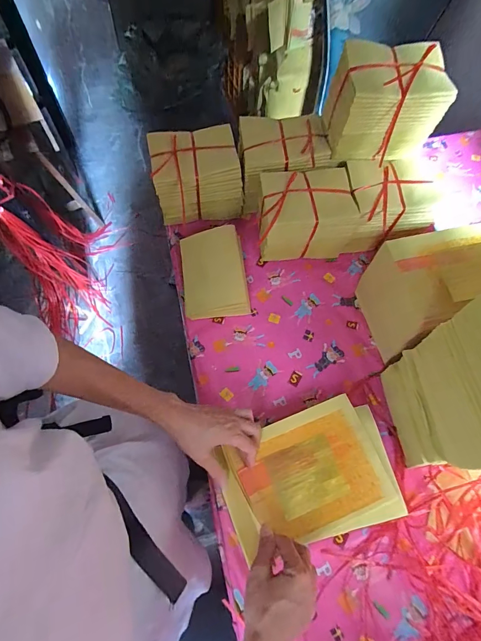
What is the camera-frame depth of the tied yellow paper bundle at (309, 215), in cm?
67.2
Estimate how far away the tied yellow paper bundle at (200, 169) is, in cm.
69.8
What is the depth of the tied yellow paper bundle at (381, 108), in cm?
60.0
